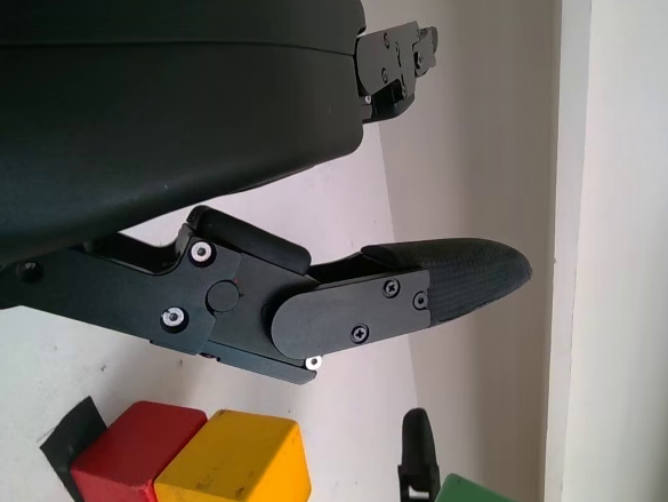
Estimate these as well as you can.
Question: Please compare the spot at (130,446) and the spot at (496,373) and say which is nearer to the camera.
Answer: the spot at (130,446)

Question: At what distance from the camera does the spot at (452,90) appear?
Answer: 19.7 inches

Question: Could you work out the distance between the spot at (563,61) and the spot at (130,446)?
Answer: 19.0 inches

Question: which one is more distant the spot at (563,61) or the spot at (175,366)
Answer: the spot at (563,61)

